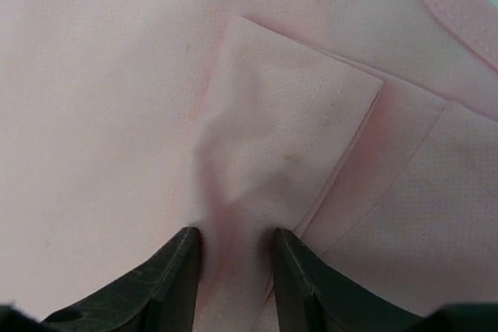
Query: How far in front of the end effector tip, along its axis, is the spot @ 251,136? No need to be exact.
Result: 25 millimetres
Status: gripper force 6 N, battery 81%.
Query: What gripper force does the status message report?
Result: The status message reports a gripper force of 6 N.
Query: How far apart are the jaw tips and the spot @ 478,17? No need to be exact.
Result: 104 millimetres
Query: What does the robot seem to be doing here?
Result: It seems to be handling or folding a piece of fabric with its gripper.
Query: By how much, and which way, is the spot @ 251,136 off to the side of the gripper? No need to be exact.
Result: 8 millimetres to the right
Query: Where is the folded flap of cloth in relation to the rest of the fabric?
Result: On top of the rest of the fabric
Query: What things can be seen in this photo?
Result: Pale pink fabric with stitched seams and two dark gripper fingers are in view.
